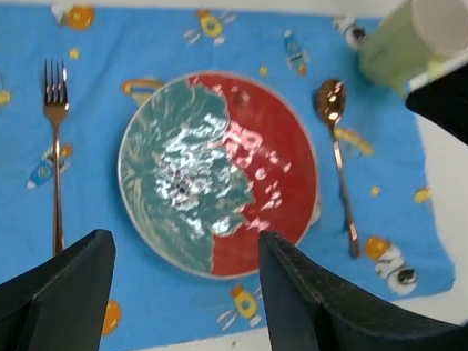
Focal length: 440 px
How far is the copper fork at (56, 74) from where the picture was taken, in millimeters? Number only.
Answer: 439
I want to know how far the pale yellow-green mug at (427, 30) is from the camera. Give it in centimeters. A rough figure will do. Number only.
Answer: 44
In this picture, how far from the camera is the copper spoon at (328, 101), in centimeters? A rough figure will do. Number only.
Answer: 50
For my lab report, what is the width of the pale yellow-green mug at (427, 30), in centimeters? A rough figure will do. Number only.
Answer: 8
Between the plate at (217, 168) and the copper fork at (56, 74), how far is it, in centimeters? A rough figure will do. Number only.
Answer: 19
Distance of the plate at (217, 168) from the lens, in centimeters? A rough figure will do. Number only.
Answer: 46
